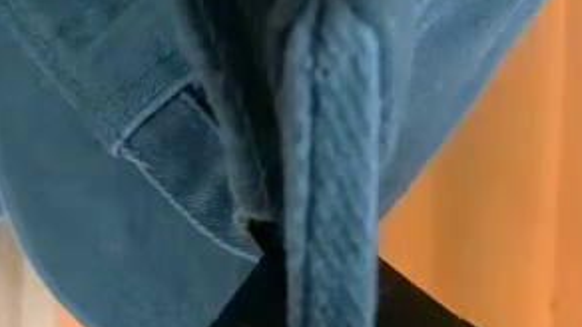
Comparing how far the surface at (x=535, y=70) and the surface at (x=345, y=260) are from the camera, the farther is the surface at (x=535, y=70).
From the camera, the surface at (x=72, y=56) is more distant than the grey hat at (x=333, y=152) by 7.1 cm.
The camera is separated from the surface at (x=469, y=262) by 23.9 cm.
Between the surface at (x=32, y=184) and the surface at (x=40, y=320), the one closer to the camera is the surface at (x=32, y=184).
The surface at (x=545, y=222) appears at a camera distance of 23.4 cm.
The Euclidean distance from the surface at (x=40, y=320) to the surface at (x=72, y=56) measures 17.9 cm.
